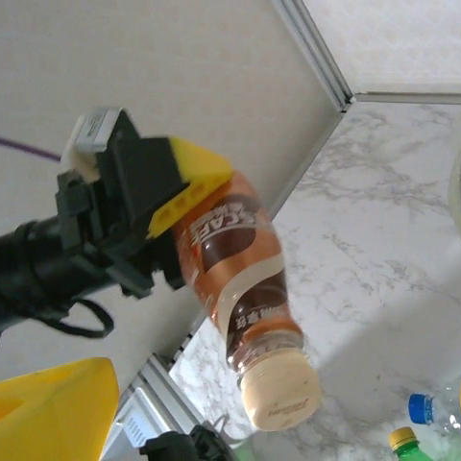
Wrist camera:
Please identify which of the yellow cap seen at <281, 393> and the green bottle seen at <403, 441> is closest to the gripper fingertips. the yellow cap
Follow the gripper's pointing line: does it get within 20 mm of the brown bottle seen at <230, 256>? no
find the forward offset of the brown bottle seen at <230, 256> from the fingertips along the gripper's axis
Answer in mm. 98 mm
